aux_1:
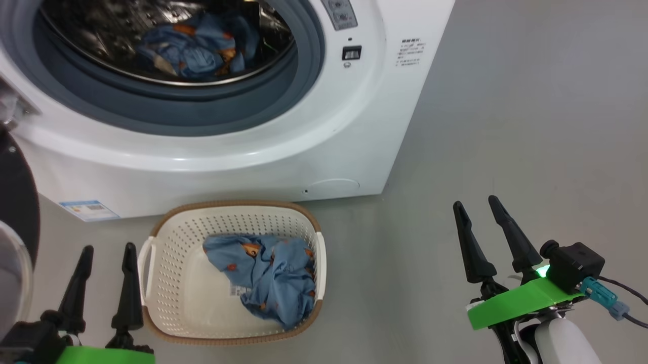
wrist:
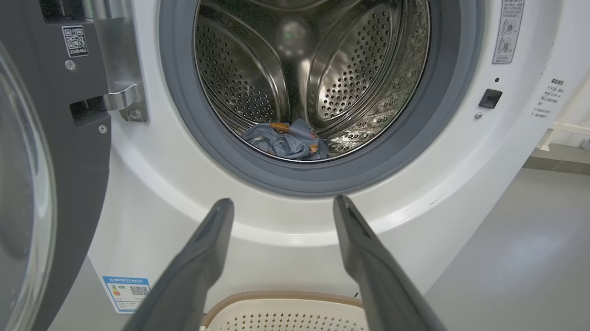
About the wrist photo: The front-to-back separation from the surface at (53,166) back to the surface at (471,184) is 17 centimetres.
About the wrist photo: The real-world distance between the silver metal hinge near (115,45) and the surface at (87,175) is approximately 12 centimetres.
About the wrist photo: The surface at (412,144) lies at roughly 33 centimetres from the camera.
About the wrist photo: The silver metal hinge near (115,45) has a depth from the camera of 21 centimetres.
